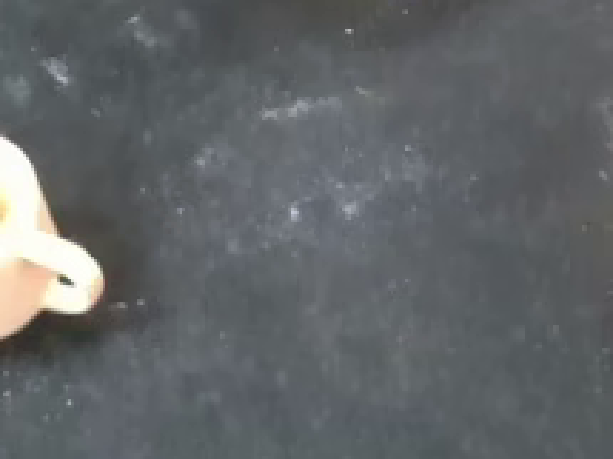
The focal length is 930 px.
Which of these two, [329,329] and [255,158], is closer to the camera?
[329,329]

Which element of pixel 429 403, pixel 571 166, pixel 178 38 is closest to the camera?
pixel 429 403

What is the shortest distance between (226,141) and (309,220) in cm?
4.3

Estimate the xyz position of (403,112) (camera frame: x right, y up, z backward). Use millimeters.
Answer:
(31, 37, -314)

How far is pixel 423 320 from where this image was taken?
0.876 feet

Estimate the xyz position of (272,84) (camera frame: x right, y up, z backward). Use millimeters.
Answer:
(-13, 49, -325)

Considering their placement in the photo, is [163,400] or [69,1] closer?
[163,400]

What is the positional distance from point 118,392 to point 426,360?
0.086 metres

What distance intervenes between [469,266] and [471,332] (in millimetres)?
22

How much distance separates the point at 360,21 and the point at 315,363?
138 millimetres

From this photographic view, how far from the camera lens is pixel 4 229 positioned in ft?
0.811

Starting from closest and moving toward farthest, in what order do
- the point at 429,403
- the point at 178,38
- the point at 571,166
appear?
the point at 429,403
the point at 571,166
the point at 178,38

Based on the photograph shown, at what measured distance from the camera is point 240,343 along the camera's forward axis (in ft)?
0.865

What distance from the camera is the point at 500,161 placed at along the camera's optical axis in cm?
30.1

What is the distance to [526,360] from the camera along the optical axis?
259 millimetres

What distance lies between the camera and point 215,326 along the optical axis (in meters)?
0.268

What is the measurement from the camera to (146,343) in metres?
0.264

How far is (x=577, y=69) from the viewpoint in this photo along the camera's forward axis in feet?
1.059

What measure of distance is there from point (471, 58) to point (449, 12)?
24 millimetres

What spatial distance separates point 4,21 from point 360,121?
0.143m

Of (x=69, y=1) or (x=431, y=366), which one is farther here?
(x=69, y=1)

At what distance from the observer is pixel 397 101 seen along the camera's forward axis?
0.318 metres

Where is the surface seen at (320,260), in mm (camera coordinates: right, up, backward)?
(4, -10, -280)
